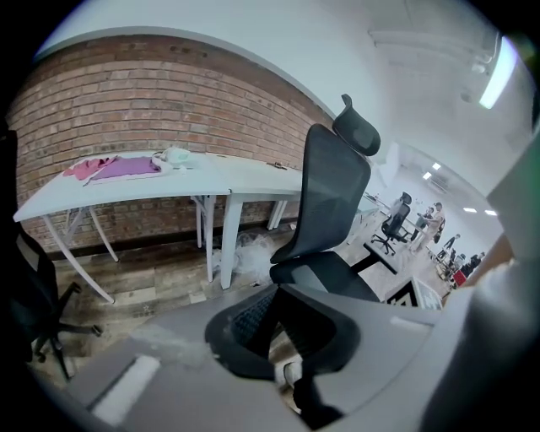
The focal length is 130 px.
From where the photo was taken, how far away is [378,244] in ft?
7.489

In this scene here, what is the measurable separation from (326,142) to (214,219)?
3.418 feet

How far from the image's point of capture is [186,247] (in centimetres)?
94.7

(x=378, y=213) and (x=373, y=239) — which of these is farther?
(x=378, y=213)

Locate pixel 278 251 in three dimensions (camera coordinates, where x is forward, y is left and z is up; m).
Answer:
(0.543, -0.018, -0.127)

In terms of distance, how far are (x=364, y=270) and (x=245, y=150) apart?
77.92 inches

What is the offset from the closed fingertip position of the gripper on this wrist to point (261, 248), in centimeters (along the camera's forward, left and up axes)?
(98.7, 11.9, -17.4)

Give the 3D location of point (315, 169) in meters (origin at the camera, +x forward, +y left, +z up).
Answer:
(0.392, -0.136, 0.177)

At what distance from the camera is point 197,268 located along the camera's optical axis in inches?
33.22

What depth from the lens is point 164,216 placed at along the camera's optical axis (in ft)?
2.571

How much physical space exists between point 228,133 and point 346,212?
874mm

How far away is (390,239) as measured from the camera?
2112 mm

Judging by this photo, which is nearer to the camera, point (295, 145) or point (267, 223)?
point (295, 145)

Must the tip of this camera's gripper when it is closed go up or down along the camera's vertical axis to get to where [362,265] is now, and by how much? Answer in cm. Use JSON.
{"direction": "down", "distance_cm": 20.0}

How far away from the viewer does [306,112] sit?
91.4 cm

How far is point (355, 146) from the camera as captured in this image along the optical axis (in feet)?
1.485

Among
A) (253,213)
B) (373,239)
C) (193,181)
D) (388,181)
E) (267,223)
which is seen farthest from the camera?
(388,181)

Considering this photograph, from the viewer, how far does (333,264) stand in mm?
674

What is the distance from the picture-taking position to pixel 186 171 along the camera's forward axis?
1.243 ft

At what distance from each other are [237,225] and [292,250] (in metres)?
0.245

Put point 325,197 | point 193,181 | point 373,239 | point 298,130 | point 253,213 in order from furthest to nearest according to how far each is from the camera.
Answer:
point 373,239 → point 253,213 → point 298,130 → point 325,197 → point 193,181

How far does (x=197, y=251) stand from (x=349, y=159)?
1201mm

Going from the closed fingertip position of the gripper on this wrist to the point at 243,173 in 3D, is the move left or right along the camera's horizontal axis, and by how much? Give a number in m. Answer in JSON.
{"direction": "left", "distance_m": 0.147}

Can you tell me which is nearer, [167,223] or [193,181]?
[193,181]

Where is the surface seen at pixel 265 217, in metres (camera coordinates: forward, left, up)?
(1.460, 0.108, 0.061)

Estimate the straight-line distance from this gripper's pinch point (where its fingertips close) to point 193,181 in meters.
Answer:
0.395

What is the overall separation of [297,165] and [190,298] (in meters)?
1.470
